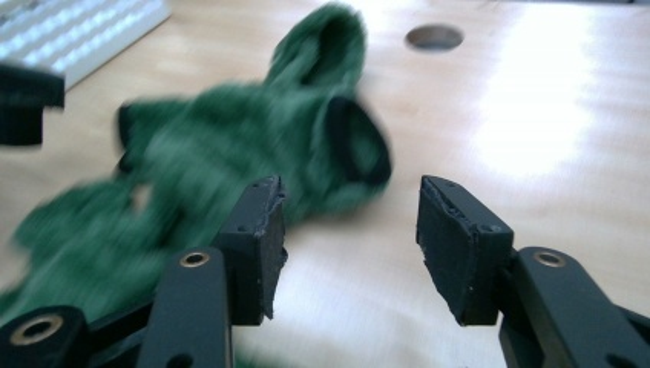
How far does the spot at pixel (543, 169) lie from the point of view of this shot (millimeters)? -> 187 mm
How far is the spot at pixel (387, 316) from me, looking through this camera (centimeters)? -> 14.9 cm
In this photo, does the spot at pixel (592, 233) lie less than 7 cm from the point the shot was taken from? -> No
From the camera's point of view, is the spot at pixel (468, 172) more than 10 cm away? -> Yes
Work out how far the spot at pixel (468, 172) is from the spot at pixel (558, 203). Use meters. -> 0.047 m
